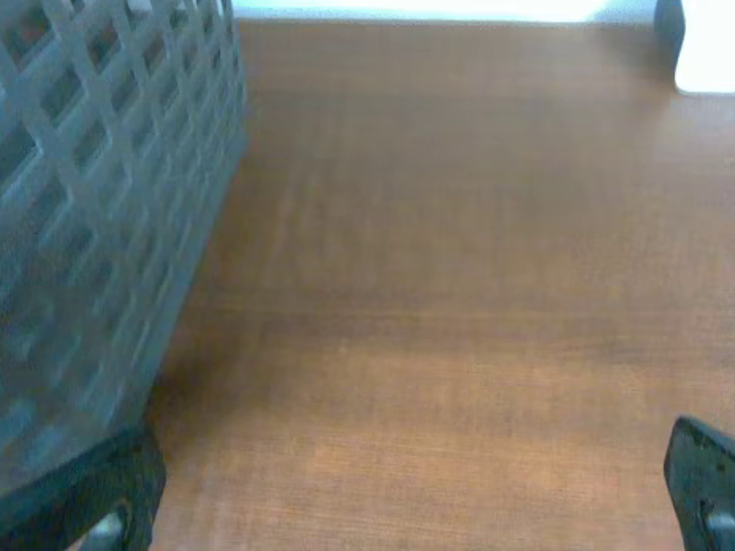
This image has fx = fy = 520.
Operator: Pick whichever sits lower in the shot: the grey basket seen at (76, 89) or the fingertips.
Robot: the fingertips
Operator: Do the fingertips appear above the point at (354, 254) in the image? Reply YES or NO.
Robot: NO
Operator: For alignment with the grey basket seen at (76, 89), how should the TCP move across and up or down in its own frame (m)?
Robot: left: 0.130, up: 0.047
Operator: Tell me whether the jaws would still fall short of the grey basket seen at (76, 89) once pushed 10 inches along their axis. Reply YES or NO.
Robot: NO
